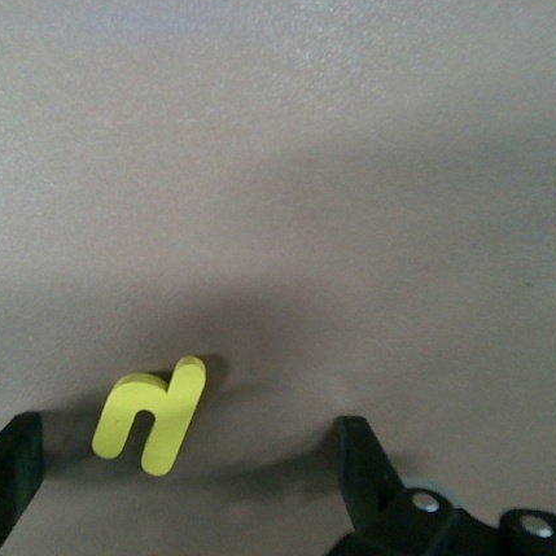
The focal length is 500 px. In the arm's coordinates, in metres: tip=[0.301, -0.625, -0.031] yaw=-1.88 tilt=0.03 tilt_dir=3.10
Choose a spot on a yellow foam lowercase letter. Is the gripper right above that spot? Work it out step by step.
Yellow foam lowercase letter: at (173, 423)
Going straight down, the gripper lands at: (192, 440)
Gap right in the picture ~ -0.003 m
Gap up in the picture ~ 0.021 m
Picture right, in the arm's axes = (cos(yaw), sin(yaw)) = (cos(-1.88), sin(-1.88)) = (-0.304, -0.953)
Picture up, in the arm's axes = (-sin(yaw), cos(yaw)) = (0.953, -0.304)
Move = gap right * picture right + gap up * picture up = -0.003 * (-0.304, -0.953) + 0.021 * (0.953, -0.304) = (0.021, -0.004) m
New position = tip + move = (0.301, -0.625) + (0.021, -0.004) = (0.322, -0.629) m
Length of the move = sqrt(0.021**2 + (-0.004)**2) = 0.021 m
Lined up (within 0.02 m)? 0.021 >= 0.02, so no
